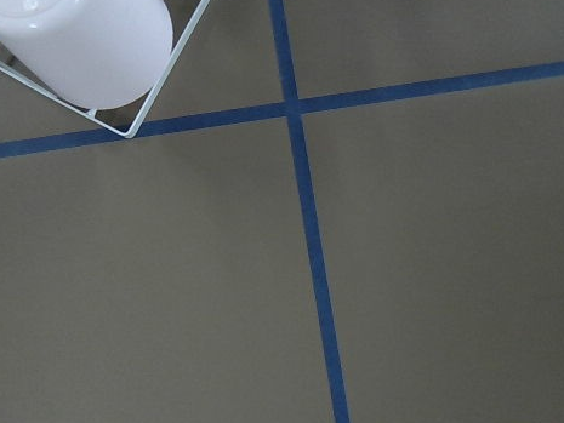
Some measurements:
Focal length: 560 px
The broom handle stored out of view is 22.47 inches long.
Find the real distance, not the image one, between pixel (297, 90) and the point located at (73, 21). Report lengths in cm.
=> 18.7
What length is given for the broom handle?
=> The broom handle is given as 22.47 inches long.
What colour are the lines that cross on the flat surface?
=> The crossing lines are dark blue.
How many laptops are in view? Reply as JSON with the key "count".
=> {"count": 0}
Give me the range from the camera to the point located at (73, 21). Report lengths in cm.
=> 22.3
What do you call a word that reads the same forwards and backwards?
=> A word that reads the same in both directions is called a palindrome.
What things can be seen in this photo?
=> A rounded white object, a white wire frame around it, and a flat surface marked with crossing lines are in view.
